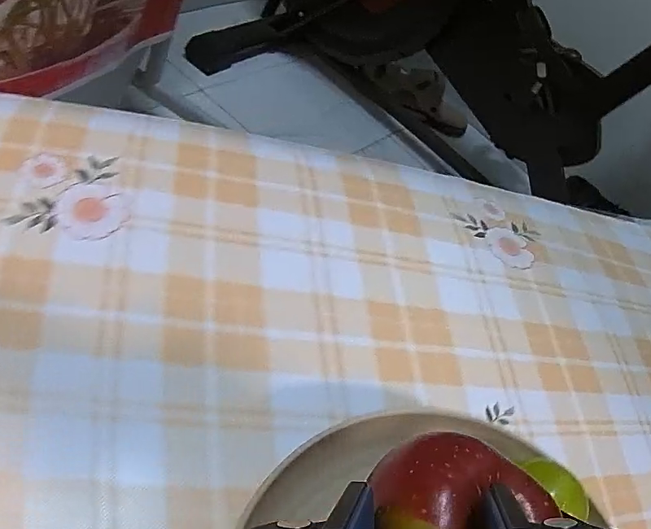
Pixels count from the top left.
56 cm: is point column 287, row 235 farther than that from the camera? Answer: Nope.
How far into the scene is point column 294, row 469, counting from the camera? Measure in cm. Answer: The camera is 21 cm from point column 294, row 469.
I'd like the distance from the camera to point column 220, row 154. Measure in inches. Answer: It's roughly 14 in from the lens.
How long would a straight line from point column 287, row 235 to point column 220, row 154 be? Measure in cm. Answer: They're about 7 cm apart.
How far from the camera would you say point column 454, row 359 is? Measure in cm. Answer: The camera is 31 cm from point column 454, row 359.
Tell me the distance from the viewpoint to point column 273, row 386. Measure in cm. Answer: Looks like 27 cm.
